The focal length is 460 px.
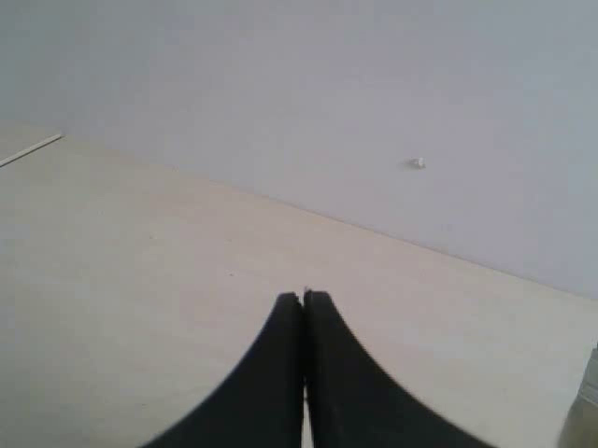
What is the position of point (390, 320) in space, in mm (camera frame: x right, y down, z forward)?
(105, 132, 519)

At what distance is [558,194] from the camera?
0.67m

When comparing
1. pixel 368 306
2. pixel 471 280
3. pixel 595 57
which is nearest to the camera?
pixel 368 306

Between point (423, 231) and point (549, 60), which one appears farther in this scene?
point (423, 231)

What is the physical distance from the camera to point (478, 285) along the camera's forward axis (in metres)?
0.67

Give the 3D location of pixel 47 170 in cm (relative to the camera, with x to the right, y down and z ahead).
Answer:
(-32.6, -4.3, 60.5)

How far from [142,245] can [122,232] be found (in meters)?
0.03

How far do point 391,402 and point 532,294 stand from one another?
2.325ft

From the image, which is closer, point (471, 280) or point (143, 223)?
point (143, 223)

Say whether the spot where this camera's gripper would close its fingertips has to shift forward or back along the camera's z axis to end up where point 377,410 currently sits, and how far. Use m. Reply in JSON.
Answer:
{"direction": "back", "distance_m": 0.053}

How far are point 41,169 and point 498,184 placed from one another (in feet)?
2.06

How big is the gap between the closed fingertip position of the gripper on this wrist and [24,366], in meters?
0.31

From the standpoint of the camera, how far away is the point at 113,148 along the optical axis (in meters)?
0.71

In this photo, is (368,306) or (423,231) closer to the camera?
(368,306)

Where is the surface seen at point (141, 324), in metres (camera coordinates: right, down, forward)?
(-0.137, 0.107, 0.407)

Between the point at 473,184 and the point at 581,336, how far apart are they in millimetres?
244

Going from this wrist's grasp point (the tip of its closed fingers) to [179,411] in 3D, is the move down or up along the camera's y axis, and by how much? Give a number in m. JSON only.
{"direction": "down", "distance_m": 0.121}

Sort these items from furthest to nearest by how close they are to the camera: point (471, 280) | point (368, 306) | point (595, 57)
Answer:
1. point (471, 280)
2. point (595, 57)
3. point (368, 306)

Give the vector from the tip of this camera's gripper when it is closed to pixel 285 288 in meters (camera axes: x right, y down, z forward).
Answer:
(-0.015, 0.064, 0.394)

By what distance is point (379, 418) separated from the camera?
0.06 m

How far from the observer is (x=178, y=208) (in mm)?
611

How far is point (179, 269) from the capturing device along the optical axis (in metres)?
0.49

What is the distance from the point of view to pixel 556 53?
0.59 m

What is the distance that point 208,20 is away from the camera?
60.9 cm

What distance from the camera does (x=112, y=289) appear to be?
43.6 centimetres

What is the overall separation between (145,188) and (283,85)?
0.24 meters

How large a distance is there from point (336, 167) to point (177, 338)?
369mm
